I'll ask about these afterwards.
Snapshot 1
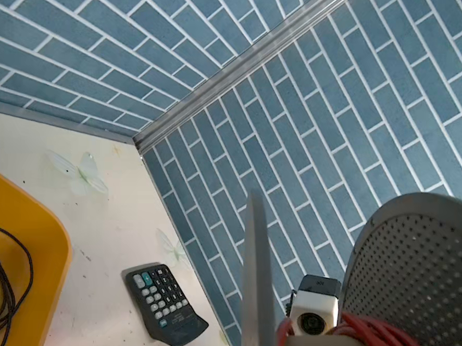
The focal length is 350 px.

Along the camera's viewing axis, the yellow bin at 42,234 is 44 cm out.
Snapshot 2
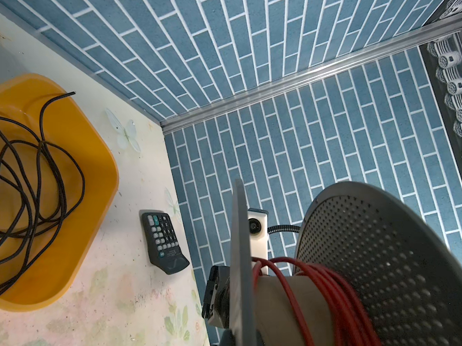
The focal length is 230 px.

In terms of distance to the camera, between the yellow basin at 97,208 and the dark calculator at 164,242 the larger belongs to the dark calculator.
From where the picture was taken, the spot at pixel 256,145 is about 79 cm away.
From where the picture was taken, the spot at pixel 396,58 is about 74 cm away.
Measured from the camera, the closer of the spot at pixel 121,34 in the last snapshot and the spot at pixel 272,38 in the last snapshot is the spot at pixel 121,34 in the last snapshot.
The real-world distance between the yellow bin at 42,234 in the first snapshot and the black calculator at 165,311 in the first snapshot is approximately 23 cm.
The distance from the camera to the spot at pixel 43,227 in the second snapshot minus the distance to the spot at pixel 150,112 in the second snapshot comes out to -47 cm.
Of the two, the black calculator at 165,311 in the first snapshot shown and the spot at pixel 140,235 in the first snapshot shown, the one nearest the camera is the black calculator at 165,311 in the first snapshot shown.
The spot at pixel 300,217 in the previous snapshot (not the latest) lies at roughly 76 cm from the camera.
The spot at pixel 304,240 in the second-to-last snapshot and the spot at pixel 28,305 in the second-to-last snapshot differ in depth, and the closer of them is the spot at pixel 28,305 in the second-to-last snapshot.
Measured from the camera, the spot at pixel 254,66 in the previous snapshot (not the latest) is 82 cm away.
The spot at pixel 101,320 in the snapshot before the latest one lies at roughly 49 cm from the camera.
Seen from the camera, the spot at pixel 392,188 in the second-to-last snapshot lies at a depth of 70 cm.
